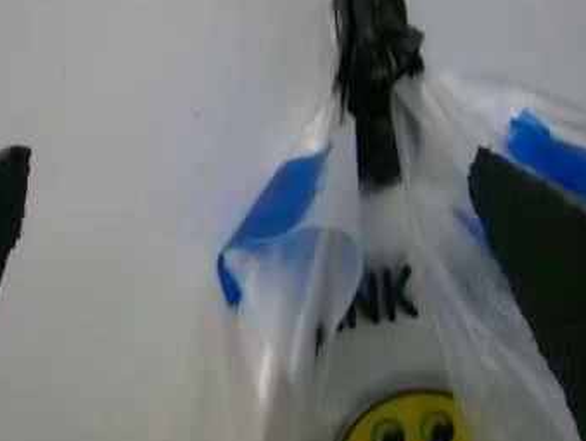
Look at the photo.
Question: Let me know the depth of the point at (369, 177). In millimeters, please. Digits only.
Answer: 419

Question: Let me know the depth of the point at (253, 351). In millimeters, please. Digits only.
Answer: 344

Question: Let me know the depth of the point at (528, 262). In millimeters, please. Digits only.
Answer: 114

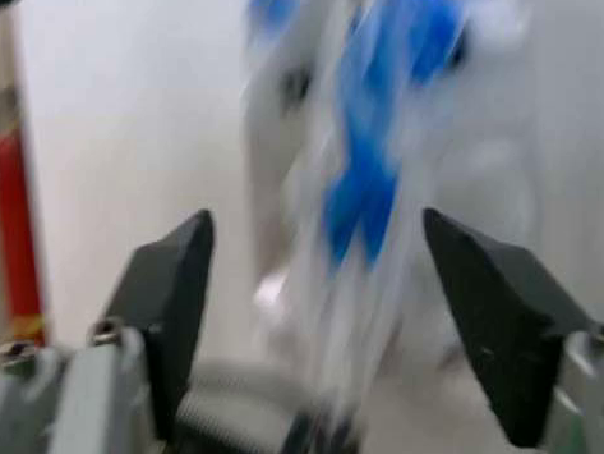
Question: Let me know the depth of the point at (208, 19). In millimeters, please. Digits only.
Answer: 570

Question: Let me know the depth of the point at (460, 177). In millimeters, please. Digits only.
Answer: 368

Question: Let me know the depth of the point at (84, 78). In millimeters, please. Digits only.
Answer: 731

